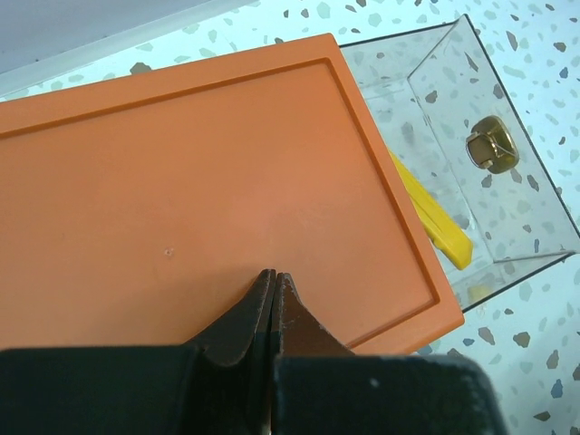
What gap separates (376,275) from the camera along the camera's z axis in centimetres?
16.3

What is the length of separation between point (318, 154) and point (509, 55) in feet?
1.281

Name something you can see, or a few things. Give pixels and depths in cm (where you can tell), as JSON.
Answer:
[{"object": "yellow utility knife", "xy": [435, 217], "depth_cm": 24.2}, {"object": "orange box", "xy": [181, 181], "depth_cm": 15.2}, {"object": "clear drawer tray", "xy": [507, 208]}]

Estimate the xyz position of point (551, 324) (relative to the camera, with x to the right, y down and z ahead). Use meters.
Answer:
(0.257, 0.105, 0.352)

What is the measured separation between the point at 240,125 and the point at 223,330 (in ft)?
0.349

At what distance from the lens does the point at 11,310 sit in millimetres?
128

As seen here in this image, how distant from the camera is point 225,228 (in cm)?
15.3

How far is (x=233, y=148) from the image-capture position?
0.161 meters

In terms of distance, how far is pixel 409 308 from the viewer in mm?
163

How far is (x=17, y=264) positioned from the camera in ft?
0.430

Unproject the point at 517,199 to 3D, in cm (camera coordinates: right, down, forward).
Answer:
(15.6, -1.4, 24.6)

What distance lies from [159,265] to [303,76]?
0.373ft

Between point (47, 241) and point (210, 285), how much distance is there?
0.064 metres

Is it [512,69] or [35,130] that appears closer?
[35,130]

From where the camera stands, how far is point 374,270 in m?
0.163

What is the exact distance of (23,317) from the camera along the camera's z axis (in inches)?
5.05

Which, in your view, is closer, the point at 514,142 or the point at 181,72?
the point at 181,72

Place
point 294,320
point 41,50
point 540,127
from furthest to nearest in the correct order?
point 540,127
point 41,50
point 294,320
